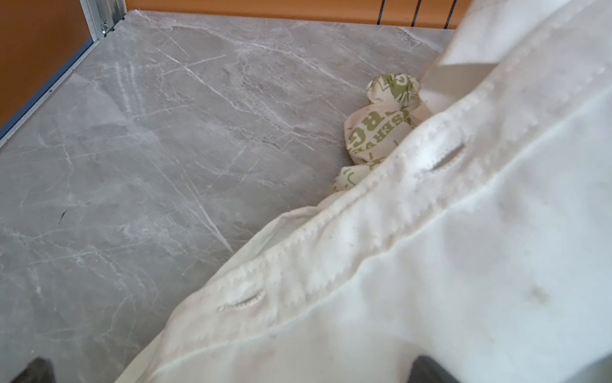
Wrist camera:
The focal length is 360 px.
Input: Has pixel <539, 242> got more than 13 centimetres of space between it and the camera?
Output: no
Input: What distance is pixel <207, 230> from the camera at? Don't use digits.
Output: twenty-one centimetres
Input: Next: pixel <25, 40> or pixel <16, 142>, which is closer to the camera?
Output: pixel <16, 142>
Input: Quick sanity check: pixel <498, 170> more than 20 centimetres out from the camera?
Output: no
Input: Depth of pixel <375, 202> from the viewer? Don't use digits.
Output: twelve centimetres
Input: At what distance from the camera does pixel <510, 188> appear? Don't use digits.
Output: ten centimetres
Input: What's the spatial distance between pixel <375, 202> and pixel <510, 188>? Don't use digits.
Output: three centimetres
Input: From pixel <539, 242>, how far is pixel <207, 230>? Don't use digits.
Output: sixteen centimetres
